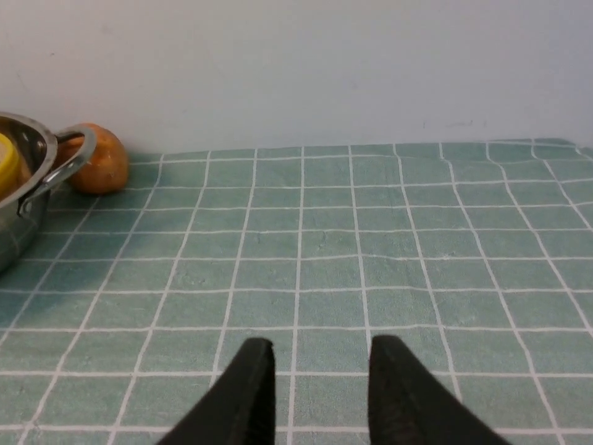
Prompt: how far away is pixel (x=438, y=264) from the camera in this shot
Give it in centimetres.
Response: Around 42.0 cm.

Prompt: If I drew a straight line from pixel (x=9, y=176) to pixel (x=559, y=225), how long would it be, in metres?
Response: Straight line: 0.431 m.

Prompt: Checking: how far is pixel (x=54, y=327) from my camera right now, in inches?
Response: Depth: 14.9 in.

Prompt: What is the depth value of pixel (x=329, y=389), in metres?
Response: Maybe 0.320 m.

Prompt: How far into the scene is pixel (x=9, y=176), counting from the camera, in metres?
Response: Somewhere near 0.421 m.

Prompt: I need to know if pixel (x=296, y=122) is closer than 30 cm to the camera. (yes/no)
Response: No

